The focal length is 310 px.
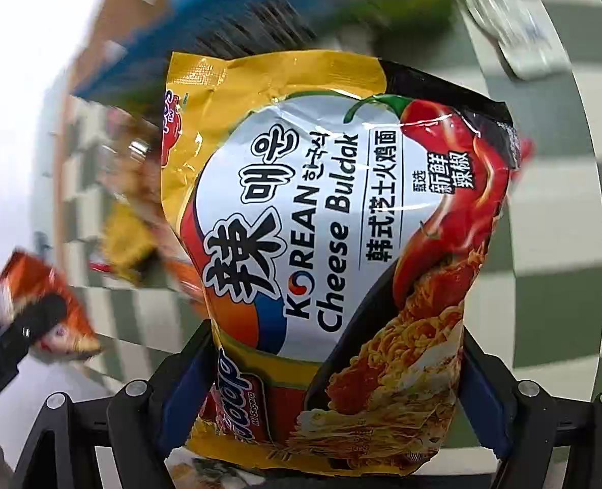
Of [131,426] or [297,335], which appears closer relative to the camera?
[131,426]

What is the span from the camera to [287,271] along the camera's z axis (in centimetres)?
8.5

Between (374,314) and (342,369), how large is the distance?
0.021m

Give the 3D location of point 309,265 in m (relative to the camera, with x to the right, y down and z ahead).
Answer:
(0.002, 0.006, 0.083)

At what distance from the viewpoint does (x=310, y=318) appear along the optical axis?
0.087 m

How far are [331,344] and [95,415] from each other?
0.076 meters

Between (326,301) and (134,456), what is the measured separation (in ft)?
0.217

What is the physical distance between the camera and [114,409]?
2.65 inches

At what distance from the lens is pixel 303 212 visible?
0.267 ft

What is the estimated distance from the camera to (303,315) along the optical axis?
0.087 meters

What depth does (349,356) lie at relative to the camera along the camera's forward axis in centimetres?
8.8

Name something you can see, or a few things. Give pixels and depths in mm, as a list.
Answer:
- yellow noodle packet (333, 249): 81 mm

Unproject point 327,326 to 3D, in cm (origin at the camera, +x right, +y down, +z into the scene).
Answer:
(0.7, 2.3, 8.6)

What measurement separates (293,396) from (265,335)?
2.4 centimetres

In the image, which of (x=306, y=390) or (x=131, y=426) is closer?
(x=131, y=426)

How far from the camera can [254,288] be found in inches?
3.43

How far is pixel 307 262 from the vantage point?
0.273 ft
